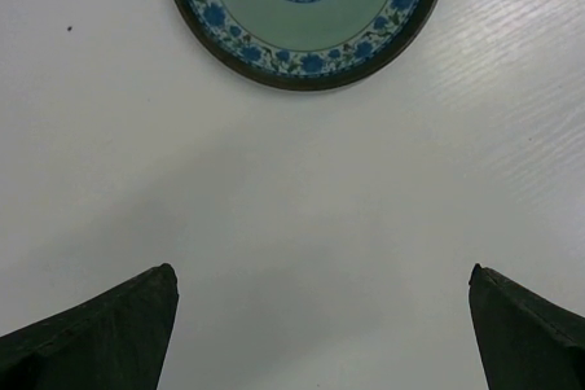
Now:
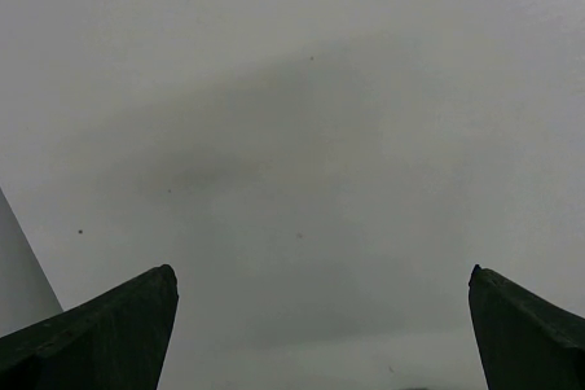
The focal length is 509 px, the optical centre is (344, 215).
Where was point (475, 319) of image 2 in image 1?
on the gripper
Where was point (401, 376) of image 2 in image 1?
out of view
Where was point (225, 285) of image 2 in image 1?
out of view
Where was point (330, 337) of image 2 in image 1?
out of view
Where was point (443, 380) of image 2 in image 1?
out of view
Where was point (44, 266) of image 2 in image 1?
out of view
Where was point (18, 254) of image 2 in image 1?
out of view
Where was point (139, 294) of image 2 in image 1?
on the gripper
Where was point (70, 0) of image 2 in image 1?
hidden
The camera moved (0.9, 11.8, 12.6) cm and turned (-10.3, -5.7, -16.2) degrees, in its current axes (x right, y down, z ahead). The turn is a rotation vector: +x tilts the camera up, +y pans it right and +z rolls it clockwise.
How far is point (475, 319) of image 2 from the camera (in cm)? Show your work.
Match in image 1: it moves with the camera, so can't triangulate
Depth by eye ≈ 14.4 cm
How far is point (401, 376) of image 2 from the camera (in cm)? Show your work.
Match in image 1: out of view, so can't triangulate
Depth by eye ≈ 27.5 cm
